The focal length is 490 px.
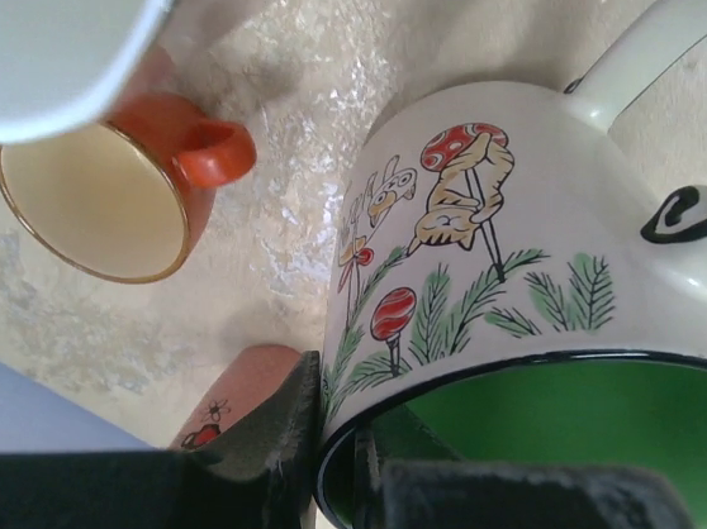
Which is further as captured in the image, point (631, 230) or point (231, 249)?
point (231, 249)

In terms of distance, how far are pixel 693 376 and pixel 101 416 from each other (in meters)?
0.358

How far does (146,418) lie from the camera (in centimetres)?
33.7

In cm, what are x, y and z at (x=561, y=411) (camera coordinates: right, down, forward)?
(6.4, 4.5, 14.7)

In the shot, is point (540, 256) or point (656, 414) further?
point (656, 414)

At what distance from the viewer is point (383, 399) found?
83mm

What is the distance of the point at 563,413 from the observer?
5.78 inches

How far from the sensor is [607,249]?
0.087 m

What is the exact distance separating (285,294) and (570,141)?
15.8 cm

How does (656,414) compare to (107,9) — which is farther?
(656,414)

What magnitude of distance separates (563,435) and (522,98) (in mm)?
100

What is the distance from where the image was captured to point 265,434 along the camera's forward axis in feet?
0.272

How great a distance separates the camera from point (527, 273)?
0.280 ft

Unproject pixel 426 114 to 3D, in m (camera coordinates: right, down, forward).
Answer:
(0.021, -0.044, 0.145)

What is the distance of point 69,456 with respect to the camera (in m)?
0.034

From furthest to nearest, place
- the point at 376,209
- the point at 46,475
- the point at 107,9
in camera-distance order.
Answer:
the point at 376,209, the point at 107,9, the point at 46,475

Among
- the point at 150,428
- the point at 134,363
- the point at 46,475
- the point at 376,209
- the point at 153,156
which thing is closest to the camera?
the point at 46,475

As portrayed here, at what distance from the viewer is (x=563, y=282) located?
3.24 inches

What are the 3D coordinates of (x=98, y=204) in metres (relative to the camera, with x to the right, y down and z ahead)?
(-0.089, -0.021, 0.175)

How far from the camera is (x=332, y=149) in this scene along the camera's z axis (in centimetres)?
19.3

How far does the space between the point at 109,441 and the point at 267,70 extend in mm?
309

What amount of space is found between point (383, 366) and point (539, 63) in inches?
4.87

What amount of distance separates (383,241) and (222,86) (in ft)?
0.360
